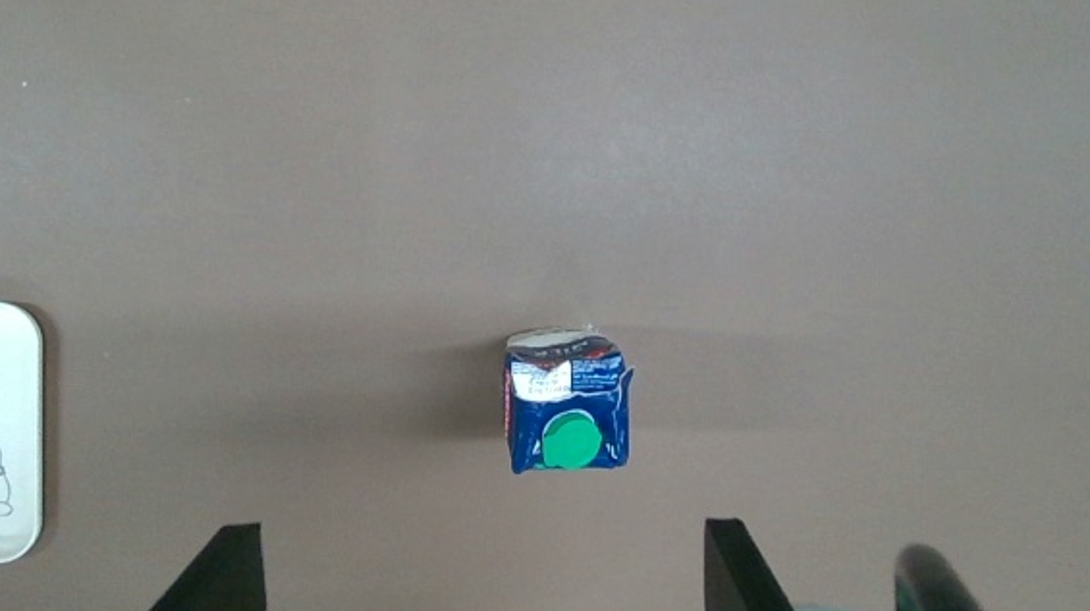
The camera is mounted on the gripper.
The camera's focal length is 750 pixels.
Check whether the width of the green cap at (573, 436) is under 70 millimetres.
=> Yes.
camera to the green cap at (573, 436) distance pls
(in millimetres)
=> Roughly 419 millimetres.
